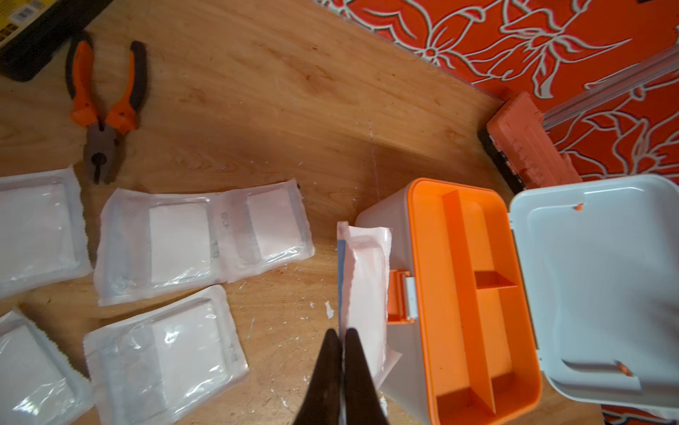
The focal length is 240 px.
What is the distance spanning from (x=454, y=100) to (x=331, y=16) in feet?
1.00

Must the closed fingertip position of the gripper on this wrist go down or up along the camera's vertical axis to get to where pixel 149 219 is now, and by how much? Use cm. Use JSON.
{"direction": "up", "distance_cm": 3.8}

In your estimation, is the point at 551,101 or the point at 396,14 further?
the point at 551,101

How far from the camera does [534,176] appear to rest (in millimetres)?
495

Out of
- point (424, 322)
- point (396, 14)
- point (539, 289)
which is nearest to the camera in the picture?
point (424, 322)

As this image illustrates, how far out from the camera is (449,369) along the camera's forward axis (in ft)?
0.77

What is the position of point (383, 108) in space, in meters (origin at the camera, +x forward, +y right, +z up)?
(0.433, 0.073, 0.165)

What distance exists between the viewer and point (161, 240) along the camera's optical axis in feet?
0.79

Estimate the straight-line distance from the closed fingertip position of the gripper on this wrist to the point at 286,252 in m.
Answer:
0.21

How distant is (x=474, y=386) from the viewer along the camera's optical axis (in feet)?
0.78

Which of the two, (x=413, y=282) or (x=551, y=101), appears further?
(x=551, y=101)

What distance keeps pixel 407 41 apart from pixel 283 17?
272 millimetres

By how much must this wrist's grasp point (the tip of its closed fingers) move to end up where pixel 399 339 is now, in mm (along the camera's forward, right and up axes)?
(136, 54, -71)

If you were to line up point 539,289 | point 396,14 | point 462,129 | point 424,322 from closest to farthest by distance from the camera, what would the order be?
1. point 424,322
2. point 539,289
3. point 396,14
4. point 462,129

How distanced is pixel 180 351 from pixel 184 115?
242 millimetres

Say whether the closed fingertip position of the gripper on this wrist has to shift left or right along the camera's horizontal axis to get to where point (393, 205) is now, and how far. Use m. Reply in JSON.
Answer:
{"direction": "right", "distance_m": 0.054}

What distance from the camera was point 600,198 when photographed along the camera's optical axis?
11.15 inches

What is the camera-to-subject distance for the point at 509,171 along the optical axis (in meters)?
0.52

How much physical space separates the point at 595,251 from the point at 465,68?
0.46 meters

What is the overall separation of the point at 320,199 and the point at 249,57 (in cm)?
21.7

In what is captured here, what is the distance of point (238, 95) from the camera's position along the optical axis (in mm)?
321

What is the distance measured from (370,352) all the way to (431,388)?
0.456 feet

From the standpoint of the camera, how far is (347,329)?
0.09 meters

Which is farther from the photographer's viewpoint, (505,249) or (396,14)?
(396,14)

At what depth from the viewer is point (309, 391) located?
0.07 metres

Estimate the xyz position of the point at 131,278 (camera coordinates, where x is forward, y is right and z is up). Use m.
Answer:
(0.218, -0.195, -0.062)

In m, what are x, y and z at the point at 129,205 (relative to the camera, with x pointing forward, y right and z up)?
(0.228, -0.205, 0.000)
